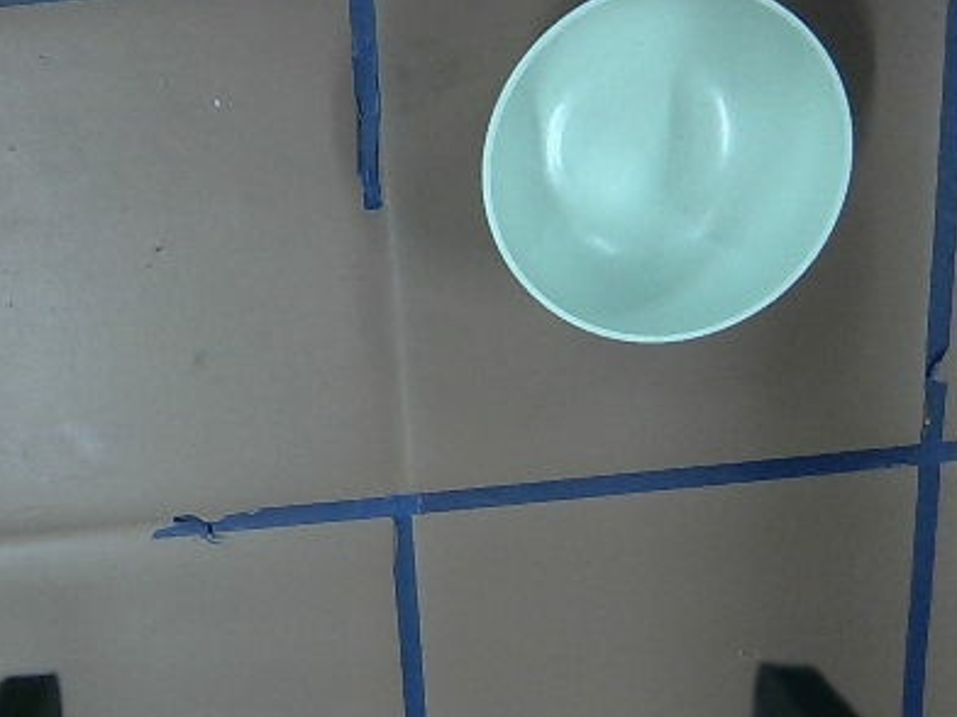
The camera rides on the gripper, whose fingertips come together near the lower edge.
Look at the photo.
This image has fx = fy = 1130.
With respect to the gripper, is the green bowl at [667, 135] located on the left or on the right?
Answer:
right
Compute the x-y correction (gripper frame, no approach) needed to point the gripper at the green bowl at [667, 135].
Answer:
right by 5.0 inches / up by 3.6 inches
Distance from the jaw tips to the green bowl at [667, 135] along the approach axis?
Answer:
about 12.0 inches
